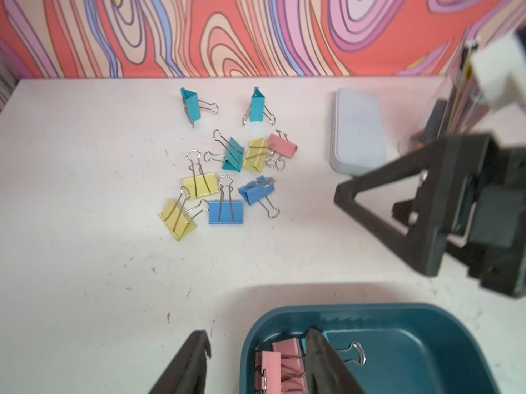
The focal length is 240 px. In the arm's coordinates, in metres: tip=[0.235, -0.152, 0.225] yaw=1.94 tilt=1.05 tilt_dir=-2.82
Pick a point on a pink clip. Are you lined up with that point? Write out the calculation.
Pink clip: pixel (280, 145)
Going straight down, the gripper lands at: (240, 363)
Error right in the picture ≈ 0.064 m
Error up in the picture ≈ 0.314 m
Picture right, in the arm's axes = (cos(yaw), sin(yaw)) = (cos(1.94), sin(1.94)) = (-0.361, 0.933)
Picture up, in the arm's axes = (-sin(yaw), cos(yaw)) = (-0.933, -0.361)
Move = error right × picture right + error up × picture up = 0.064 × (-0.361, 0.933) + 0.314 × (-0.933, -0.361) = (-0.316, -0.054) m
Goal = tip + move = (0.235, -0.152) + (-0.316, -0.054) = (-0.081, -0.206) m
Length of the move = √((-0.316)² + (-0.054)²) = 0.321 m
Lined up (within 0.02 m)? 0.321 ≥ 0.02, so no
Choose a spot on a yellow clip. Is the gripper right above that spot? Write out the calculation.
Yellow clip: pixel (257, 155)
Going straight down, the gripper lands at: (240, 363)
Error right in the picture ≈ 0.021 m
Error up in the picture ≈ 0.284 m
Picture right, in the arm's axes = (cos(yaw), sin(yaw)) = (cos(1.94), sin(1.94)) = (-0.361, 0.933)
Picture up, in the arm's axes = (-sin(yaw), cos(yaw)) = (-0.933, -0.361)
Move = error right × picture right + error up × picture up = 0.021 × (-0.361, 0.933) + 0.284 × (-0.933, -0.361) = (-0.273, -0.083) m
Goal = tip + move = (0.235, -0.152) + (-0.273, -0.083) = (-0.038, -0.235) m
Length of the move = √((-0.273)² + (-0.083)²) = 0.285 m
Lined up (within 0.02 m)? 0.285 ≥ 0.02, so no
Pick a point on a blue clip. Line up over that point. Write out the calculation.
Blue clip: pixel (257, 109)
Going straight down, the gripper lands at: (240, 363)
Error right in the picture ≈ 0.021 m
Error up in the picture ≈ 0.393 m
Picture right, in the arm's axes = (cos(yaw), sin(yaw)) = (cos(1.94), sin(1.94)) = (-0.361, 0.933)
Picture up, in the arm's axes = (-sin(yaw), cos(yaw)) = (-0.933, -0.361)
Move = error right × picture right + error up × picture up = 0.021 × (-0.361, 0.933) + 0.393 × (-0.933, -0.361) = (-0.374, -0.122) m
Goal = tip + move = (0.235, -0.152) + (-0.374, -0.122) = (-0.139, -0.274) m
Length of the move = √((-0.374)² + (-0.122)²) = 0.393 m
Lined up to begin with (within 0.02 m)? 0.393 ≥ 0.02, so no
